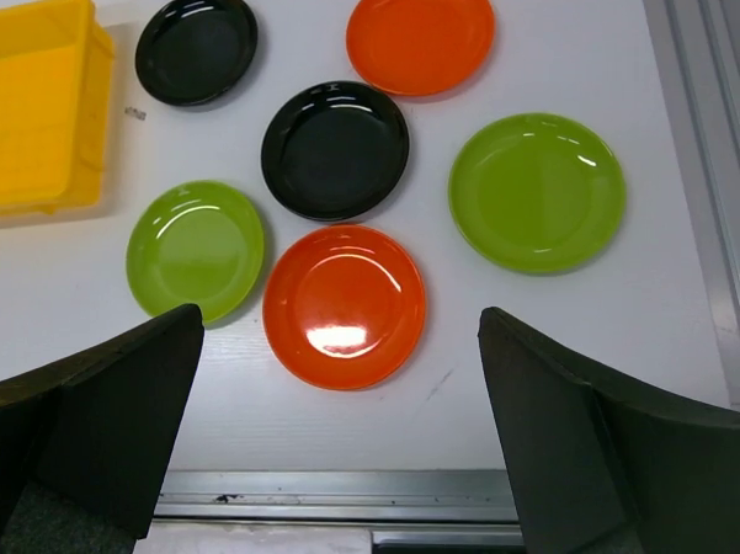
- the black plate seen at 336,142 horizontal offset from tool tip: 0.7 in left
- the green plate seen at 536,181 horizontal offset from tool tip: 6.7 in right
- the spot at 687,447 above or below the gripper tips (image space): below
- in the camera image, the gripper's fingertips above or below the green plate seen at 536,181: below
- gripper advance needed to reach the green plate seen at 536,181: 10.2 in
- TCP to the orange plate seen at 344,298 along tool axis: 7.1 in
